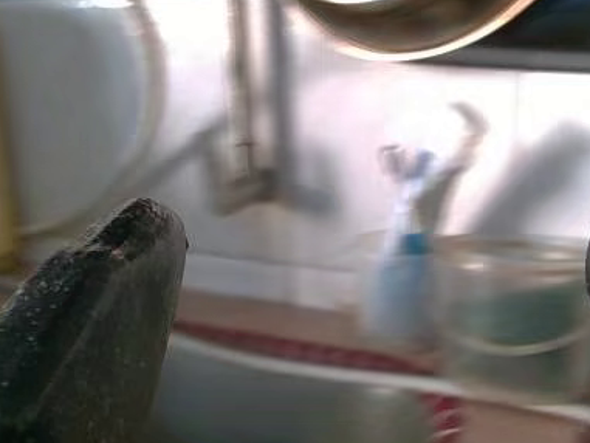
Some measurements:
**What's the z-distance of the surface at 439,222 from the camera? [mm] No need to be exact.**
Its depth is about 438 mm.

**Work out how far the surface at 231,133 is from the camera's viewpoint. [mm] No need to be exact.**
Roughly 539 mm.

**How far back from the lens is the surface at 545,110? [mm] No need to be exact.**
Maybe 430 mm.

**Which one is deeper in the image, the surface at 262,259 or the surface at 558,147?**
The surface at 262,259 sits farther back.

**Please give distance of the surface at 545,110 from the surface at 439,222. [mm] No need to be exact.**
Best guess: 110 mm.

